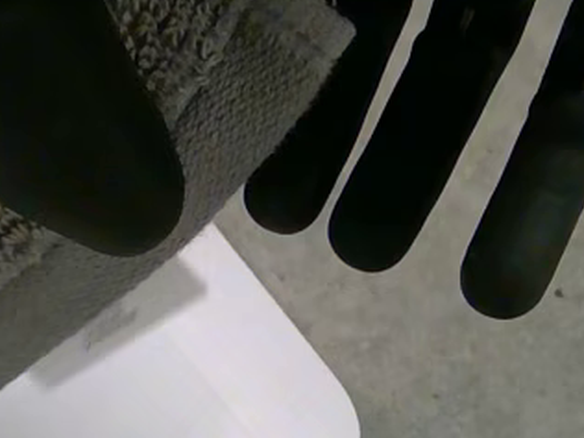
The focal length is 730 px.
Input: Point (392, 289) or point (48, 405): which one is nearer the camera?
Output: Point (48, 405).
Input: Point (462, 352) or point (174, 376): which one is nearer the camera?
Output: Point (174, 376).
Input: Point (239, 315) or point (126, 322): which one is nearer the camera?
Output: Point (126, 322).
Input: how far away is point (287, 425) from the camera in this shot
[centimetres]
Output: About 55.8 cm.
